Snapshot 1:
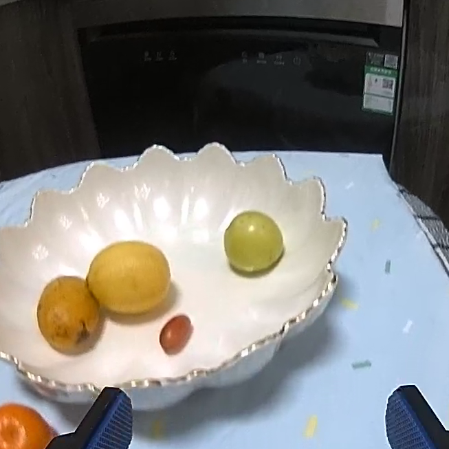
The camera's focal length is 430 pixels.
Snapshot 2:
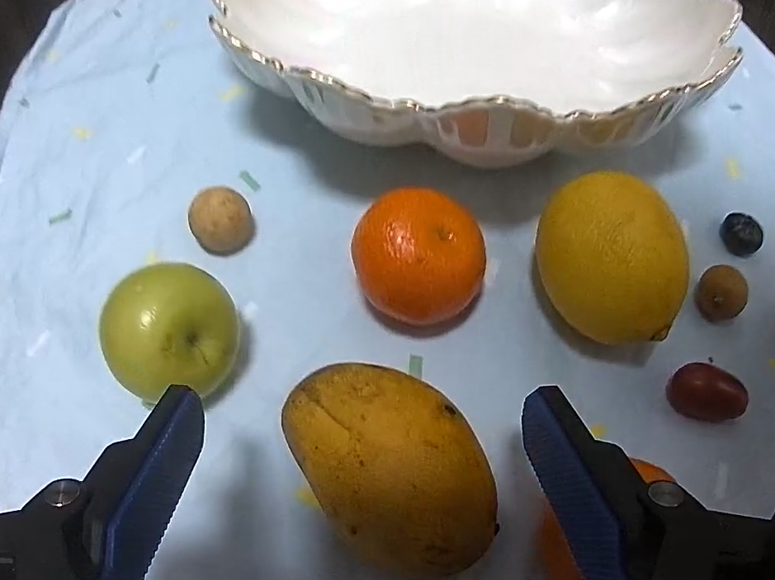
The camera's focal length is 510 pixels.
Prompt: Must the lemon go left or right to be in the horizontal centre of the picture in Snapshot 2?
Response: Left

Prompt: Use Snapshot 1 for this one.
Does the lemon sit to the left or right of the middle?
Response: Left

